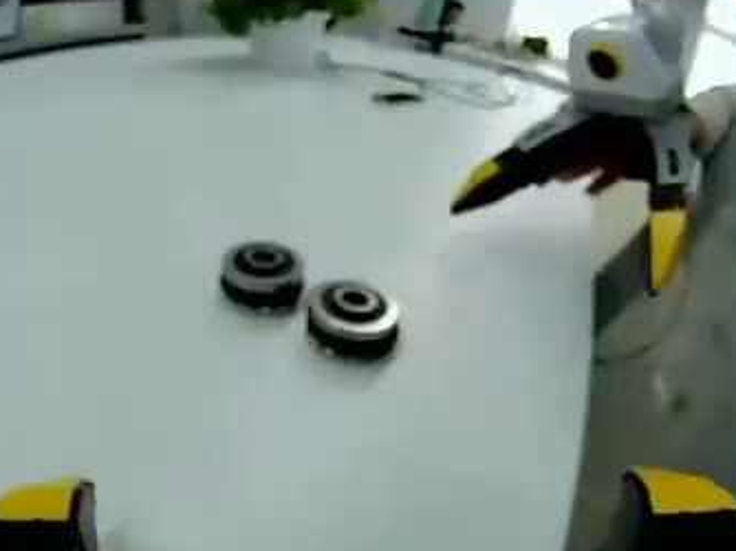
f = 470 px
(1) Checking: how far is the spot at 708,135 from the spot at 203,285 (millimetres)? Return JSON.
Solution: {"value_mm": 355}
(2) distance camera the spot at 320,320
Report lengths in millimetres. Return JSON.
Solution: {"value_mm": 204}
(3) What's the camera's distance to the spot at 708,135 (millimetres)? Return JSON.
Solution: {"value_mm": 268}
